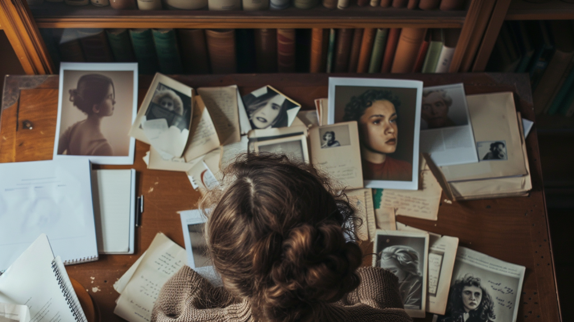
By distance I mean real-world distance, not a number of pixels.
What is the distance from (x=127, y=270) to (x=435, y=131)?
2.66 feet

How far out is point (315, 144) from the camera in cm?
97

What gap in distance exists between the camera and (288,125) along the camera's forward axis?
0.98m

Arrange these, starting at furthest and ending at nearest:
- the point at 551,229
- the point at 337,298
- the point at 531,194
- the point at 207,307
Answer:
1. the point at 551,229
2. the point at 531,194
3. the point at 207,307
4. the point at 337,298

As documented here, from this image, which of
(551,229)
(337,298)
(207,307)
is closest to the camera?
(337,298)

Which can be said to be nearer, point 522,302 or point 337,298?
point 337,298

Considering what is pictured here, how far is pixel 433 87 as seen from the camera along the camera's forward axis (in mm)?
1014

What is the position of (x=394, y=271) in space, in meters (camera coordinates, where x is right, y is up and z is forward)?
(0.25, -0.25, 0.89)

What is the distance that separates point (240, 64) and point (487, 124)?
0.68 m

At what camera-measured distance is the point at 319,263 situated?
48 cm

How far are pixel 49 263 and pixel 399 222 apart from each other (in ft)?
2.37

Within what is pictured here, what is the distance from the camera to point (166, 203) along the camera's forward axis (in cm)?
93

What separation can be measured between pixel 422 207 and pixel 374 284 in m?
0.24

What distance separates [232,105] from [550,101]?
0.98 meters

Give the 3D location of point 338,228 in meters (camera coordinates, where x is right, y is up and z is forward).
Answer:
(0.07, -0.09, 0.51)

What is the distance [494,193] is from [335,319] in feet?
1.88

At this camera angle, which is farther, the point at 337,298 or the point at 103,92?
the point at 103,92

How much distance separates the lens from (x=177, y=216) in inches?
36.3

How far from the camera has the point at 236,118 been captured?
0.98 meters

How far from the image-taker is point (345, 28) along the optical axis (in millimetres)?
969

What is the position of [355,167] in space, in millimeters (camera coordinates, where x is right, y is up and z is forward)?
(167, -16, 952)

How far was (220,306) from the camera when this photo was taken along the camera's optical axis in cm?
80
